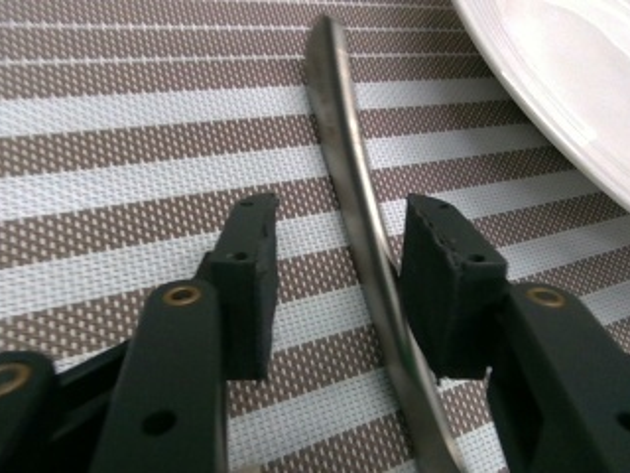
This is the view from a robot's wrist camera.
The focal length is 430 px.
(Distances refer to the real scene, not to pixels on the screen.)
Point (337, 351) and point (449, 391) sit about 3.3 cm from each other.
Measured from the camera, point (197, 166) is 11.8 cm away.
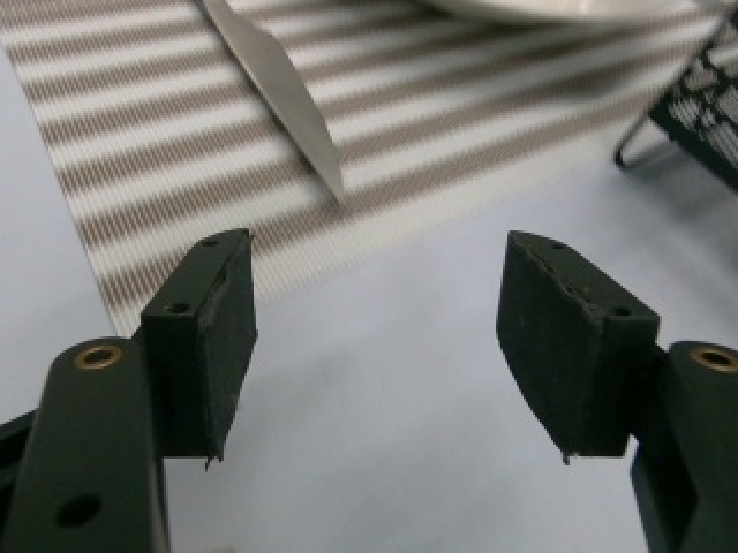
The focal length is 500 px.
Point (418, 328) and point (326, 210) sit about 5.1 cm from each other.
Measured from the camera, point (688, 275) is 18.5 cm away.
